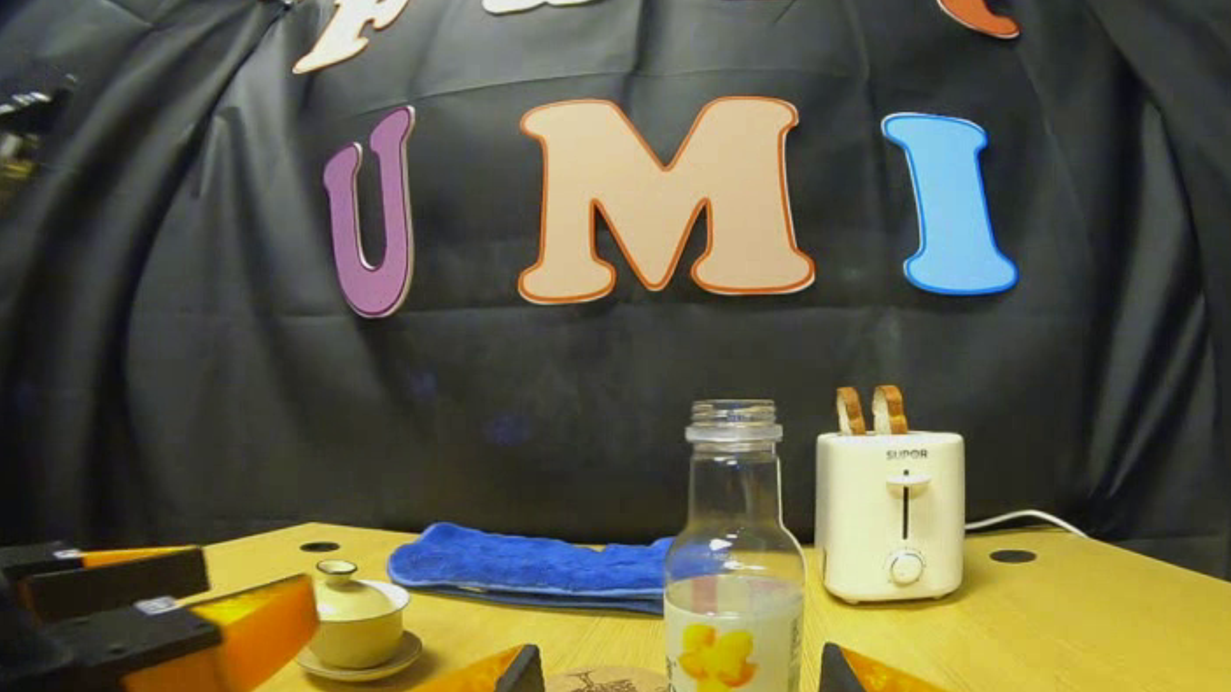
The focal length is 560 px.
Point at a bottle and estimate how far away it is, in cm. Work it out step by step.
Location: (732, 570)
Endpoints: (664, 592), (802, 592)
Apparent span = 802 - 664 = 138 px
Real span ≈ 5.5 cm
Depth = focal length · real span / apparent span = 560 · 5.5 / 138 = 22.3 cm
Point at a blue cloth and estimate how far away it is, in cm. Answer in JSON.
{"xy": [459, 561], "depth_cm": 48.3}
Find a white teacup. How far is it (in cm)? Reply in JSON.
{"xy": [359, 617], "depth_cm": 27.7}
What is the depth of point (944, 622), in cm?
39.5
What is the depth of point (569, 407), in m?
0.674
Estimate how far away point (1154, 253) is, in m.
0.570
